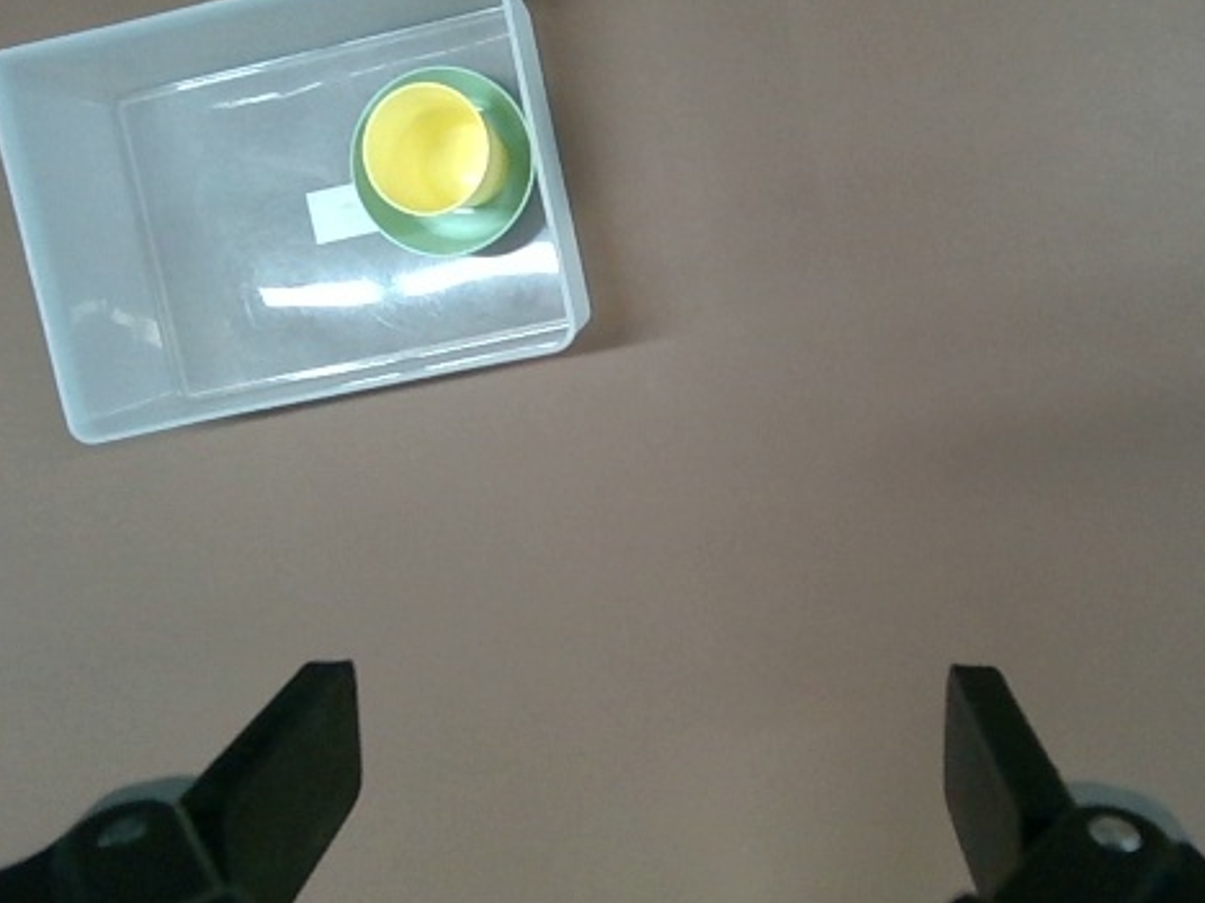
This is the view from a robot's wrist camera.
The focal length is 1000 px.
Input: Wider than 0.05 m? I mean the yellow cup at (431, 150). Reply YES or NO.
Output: YES.
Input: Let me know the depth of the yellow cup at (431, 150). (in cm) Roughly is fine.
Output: 61
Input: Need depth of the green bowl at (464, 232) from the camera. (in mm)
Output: 632
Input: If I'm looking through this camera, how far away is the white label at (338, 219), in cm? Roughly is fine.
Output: 69
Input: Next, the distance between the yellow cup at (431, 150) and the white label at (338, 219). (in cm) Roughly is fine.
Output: 12
